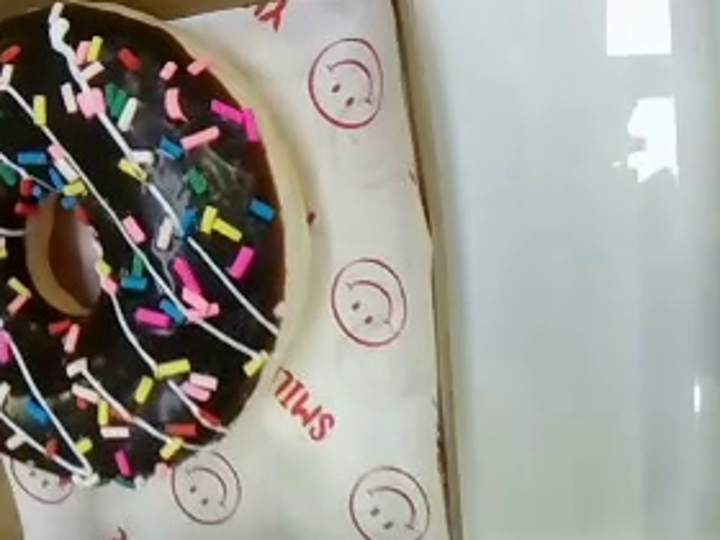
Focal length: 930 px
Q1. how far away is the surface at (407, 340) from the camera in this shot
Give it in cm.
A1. 18.8 centimeters

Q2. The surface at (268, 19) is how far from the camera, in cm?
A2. 18.3 centimeters

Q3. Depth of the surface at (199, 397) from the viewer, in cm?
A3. 16.4 centimeters

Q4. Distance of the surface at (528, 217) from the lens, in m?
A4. 0.179 meters

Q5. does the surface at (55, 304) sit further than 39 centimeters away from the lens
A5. No

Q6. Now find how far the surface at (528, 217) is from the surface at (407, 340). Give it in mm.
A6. 35 millimeters

